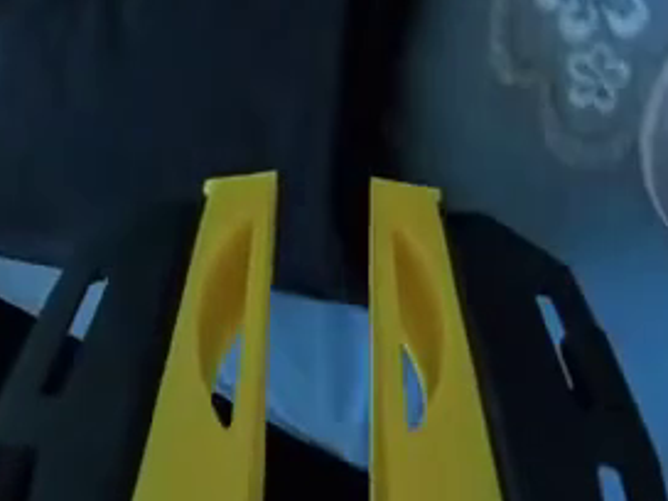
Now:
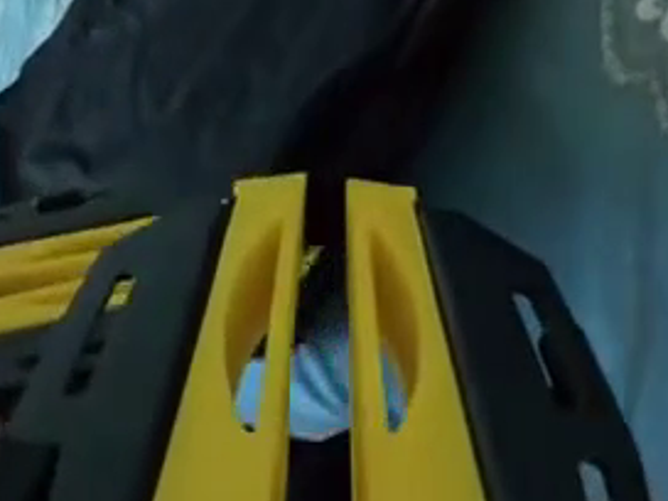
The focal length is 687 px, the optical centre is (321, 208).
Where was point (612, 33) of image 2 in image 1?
[503, 20]
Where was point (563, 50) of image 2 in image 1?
[448, 31]
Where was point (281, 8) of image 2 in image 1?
out of view
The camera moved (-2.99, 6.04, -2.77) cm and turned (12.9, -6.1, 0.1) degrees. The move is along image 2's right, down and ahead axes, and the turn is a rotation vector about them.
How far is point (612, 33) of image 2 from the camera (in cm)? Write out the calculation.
Match in image 1: (503, 20)
Lens distortion: too large to triangulate
Estimated depth ≈ 27.5 cm
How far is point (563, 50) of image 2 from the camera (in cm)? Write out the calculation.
Match in image 1: (448, 31)
Lens distortion: too large to triangulate
Estimated depth ≈ 29.1 cm
